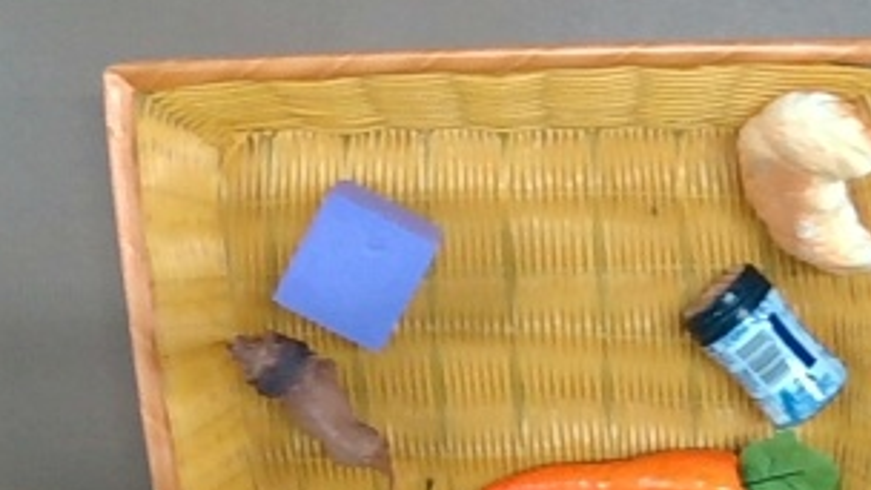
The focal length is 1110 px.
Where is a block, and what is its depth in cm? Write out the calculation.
Position in the image: (362, 259)
Endpoints: (326, 327), (392, 202)
Size in the image = sqrt((392 - 326)^2 + (327 - 202)^2) = 141 px
Physical size ≈ 6.9 cm
Depth = focal length * physical size / size in the image = 1110 * 6.9 / 141 = 54.3 cm
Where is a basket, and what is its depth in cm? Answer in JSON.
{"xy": [571, 173], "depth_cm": 58.9}
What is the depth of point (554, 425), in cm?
61.1
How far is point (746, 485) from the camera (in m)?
0.586
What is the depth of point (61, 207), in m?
0.607
